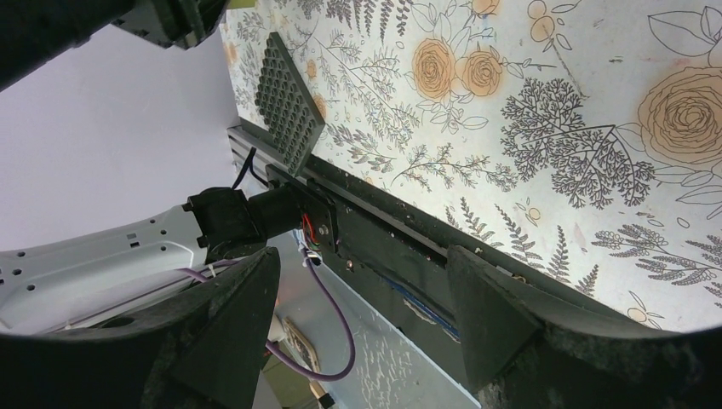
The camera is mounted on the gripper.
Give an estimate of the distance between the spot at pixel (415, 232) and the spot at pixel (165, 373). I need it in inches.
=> It's about 11.5 in.
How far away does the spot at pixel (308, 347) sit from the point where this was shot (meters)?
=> The camera is 0.748 m from the spot at pixel (308, 347).
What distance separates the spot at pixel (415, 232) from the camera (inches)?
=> 13.6 in.
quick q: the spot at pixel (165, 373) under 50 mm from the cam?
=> no
